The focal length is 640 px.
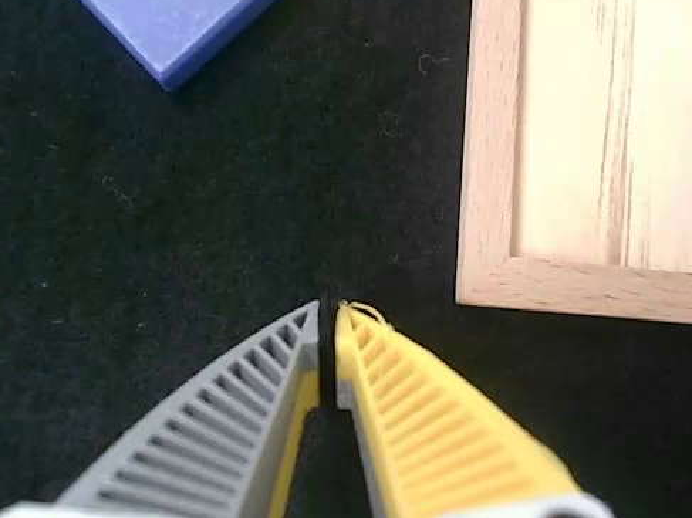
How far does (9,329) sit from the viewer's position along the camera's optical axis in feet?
0.465

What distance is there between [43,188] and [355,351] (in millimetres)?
80

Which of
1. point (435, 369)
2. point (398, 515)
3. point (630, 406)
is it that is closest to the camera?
point (398, 515)

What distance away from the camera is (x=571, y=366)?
0.443 ft

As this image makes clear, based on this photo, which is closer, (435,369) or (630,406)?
(435,369)

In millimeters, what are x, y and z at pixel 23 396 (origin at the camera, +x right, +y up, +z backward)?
(-68, -29, -141)

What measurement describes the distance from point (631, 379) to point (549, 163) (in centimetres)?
4.8

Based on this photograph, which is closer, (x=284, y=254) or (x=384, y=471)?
(x=384, y=471)

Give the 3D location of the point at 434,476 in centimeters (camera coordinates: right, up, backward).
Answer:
(1.2, -2.9, -8.7)

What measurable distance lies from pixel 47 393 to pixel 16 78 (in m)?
0.070

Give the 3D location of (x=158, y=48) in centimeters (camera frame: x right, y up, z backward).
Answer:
(-3.9, 4.4, -13.4)

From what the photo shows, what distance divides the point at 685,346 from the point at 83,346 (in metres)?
0.126

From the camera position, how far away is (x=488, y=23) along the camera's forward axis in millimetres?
136

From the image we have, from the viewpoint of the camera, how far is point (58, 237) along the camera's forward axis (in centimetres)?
14.2

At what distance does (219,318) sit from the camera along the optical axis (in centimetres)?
14.0

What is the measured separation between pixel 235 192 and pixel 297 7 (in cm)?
4.4

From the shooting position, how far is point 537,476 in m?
0.084

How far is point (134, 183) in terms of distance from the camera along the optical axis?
14.2 centimetres

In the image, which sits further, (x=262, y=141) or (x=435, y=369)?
(x=262, y=141)

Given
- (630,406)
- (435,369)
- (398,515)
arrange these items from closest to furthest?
1. (398,515)
2. (435,369)
3. (630,406)

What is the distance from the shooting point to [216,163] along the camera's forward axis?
0.465 feet

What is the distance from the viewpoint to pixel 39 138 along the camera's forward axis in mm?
144

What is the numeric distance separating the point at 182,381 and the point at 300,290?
31 mm
